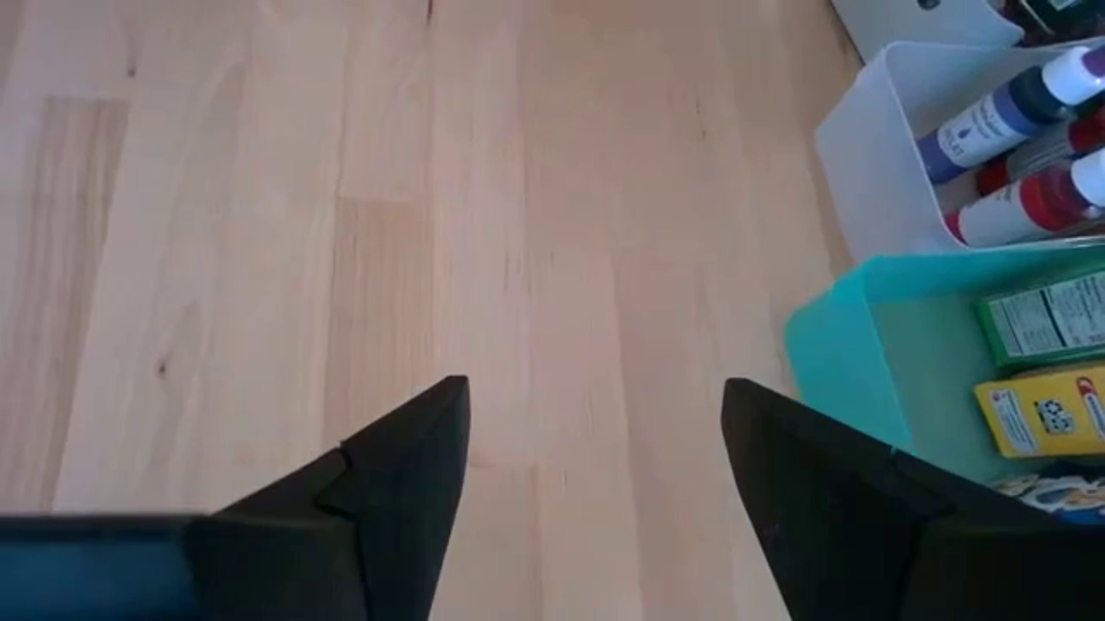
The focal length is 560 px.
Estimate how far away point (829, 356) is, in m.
0.279
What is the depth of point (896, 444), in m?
0.243
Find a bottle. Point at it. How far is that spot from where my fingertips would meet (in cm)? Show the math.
Where the fingertips would meet: pixel (603, 402), depth ~ 10.9 cm
Bottle: pixel (1029, 102), depth ~ 31.2 cm
Ahead = object depth - fingertip depth = 31.2 - 10.9 = 20.3 cm
Right of the fingertips ~ 25.9 cm
Down from the fingertips ~ -13.3 cm
Distance = sqrt(ahead**2 + right**2 + down**2) = sqrt(20.3**2 + 25.9**2 + (-13.3)**2) = 35.5 cm
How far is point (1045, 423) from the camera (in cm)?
29.8
